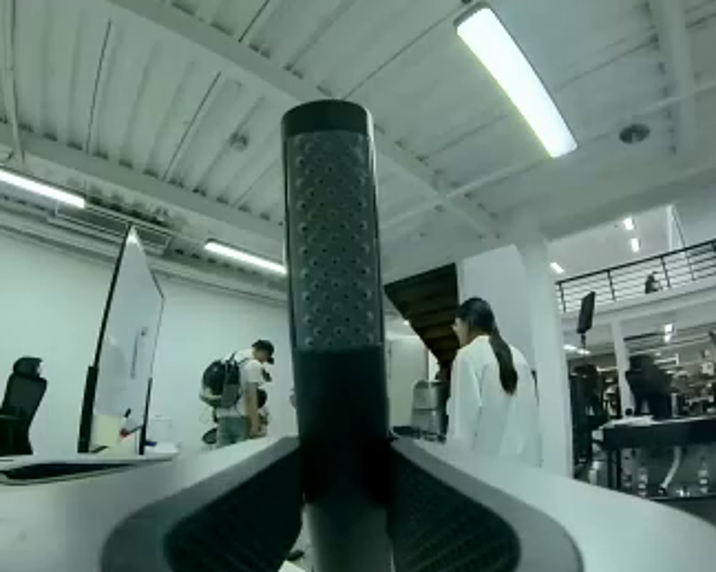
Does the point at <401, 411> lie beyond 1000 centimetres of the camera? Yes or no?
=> no
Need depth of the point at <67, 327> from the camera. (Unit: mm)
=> approximately 3114 millimetres
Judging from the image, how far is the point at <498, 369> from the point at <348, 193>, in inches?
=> approximately 57 inches
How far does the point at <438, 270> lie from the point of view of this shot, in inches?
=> approximately 171 inches
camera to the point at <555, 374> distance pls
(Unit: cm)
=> approximately 249 centimetres
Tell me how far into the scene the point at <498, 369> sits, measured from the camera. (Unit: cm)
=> approximately 136 centimetres
